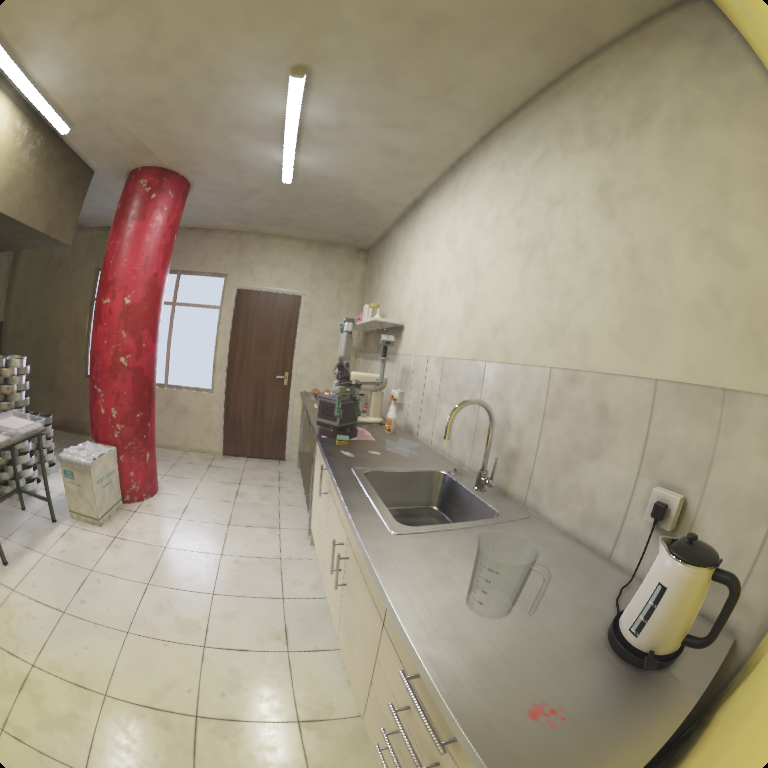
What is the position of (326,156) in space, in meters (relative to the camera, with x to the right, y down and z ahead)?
(-0.388, -1.535, 1.798)

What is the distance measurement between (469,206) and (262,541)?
2.53 metres

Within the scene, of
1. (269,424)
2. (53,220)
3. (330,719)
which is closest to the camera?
(330,719)

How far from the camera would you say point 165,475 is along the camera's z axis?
2.63m

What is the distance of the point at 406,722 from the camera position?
44.1cm

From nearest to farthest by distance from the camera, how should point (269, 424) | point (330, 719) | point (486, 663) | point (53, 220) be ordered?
point (486, 663) < point (330, 719) < point (53, 220) < point (269, 424)

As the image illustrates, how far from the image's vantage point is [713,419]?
0.45 m

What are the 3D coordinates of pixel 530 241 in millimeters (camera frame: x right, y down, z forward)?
(580, -564, 1113)

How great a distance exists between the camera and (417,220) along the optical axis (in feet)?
7.59

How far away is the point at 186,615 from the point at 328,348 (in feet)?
10.23

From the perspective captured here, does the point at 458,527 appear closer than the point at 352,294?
Yes

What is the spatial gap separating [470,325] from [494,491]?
783mm

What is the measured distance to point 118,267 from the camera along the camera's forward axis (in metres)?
1.73

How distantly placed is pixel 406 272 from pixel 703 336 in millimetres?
2181

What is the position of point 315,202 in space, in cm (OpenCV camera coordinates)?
(-61.2, -162.1, 255.1)

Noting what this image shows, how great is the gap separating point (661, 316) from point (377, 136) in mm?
1768

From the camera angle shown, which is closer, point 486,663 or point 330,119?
point 486,663

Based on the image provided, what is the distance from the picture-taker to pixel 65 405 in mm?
2779

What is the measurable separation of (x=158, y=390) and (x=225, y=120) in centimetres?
305.2

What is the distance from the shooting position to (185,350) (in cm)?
333.9

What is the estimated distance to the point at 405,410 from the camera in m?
2.21

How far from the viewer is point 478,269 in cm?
147.5

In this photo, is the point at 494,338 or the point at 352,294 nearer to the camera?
the point at 494,338
